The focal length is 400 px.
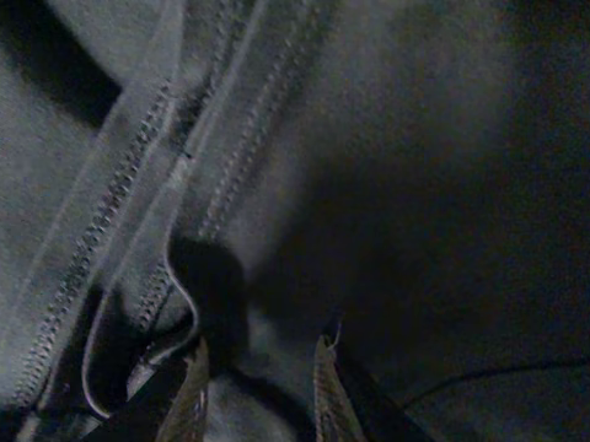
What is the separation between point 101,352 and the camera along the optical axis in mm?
94

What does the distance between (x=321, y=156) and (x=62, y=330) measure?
7.5 cm

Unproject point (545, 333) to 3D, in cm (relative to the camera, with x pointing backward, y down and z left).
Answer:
(-9.7, 2.6, -5.8)

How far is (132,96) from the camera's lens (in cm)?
8.4

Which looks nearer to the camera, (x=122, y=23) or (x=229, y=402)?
(x=122, y=23)

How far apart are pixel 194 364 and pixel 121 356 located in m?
0.03

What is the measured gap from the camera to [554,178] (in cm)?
8.7

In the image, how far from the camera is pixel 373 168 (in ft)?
0.28

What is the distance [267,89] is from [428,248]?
0.05 m

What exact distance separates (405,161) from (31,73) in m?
0.08

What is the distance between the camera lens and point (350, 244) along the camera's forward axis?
0.09 m

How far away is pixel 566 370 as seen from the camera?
0.328 ft

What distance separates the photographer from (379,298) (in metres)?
0.09

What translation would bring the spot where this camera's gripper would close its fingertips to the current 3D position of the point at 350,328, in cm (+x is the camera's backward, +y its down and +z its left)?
(-0.2, -0.9, -2.1)

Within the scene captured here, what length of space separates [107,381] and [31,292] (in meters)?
0.03

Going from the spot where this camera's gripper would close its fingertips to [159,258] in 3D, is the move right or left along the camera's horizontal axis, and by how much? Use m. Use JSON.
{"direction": "left", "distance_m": 0.024}

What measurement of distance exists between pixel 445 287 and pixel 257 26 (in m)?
0.07

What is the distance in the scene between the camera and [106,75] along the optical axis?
0.277 feet

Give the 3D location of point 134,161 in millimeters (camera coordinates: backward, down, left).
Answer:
(-85, -13, 35)

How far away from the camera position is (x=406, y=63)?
8.0 cm

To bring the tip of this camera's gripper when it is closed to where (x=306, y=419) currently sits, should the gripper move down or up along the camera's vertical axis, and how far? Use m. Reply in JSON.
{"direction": "down", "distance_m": 0.018}

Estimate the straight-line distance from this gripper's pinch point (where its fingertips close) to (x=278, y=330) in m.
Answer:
0.009

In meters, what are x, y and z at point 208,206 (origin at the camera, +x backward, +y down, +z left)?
(-0.087, -0.003, 0.019)

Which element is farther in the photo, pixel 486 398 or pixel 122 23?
pixel 486 398
